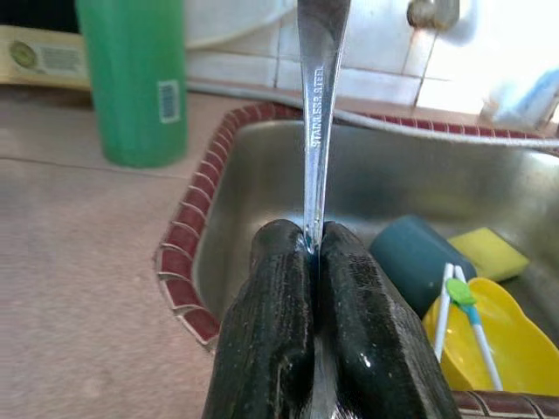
checking depth order, the spot at 40,306 or the slim stainless-steel utensil handle located at 316,131 nearer the camera? -> slim stainless-steel utensil handle located at 316,131
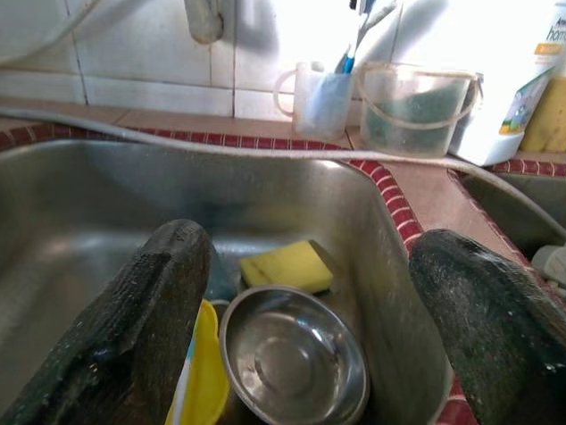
checking depth order, the bowl located at 295,364 or the spot at 299,275 nearer the camera? -> bowl located at 295,364
